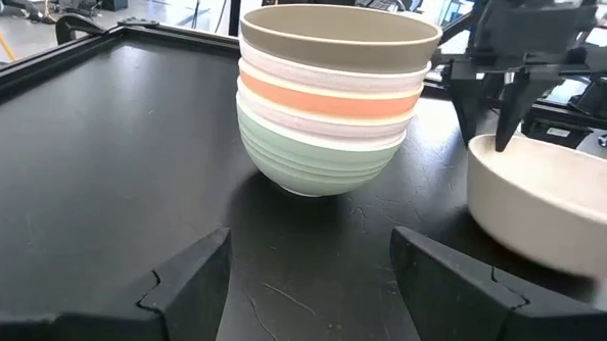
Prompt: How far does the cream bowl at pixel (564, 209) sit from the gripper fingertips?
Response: 21.6 cm

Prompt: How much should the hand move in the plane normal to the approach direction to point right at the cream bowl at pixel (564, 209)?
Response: 18.3 cm to the right, 3.6 cm down

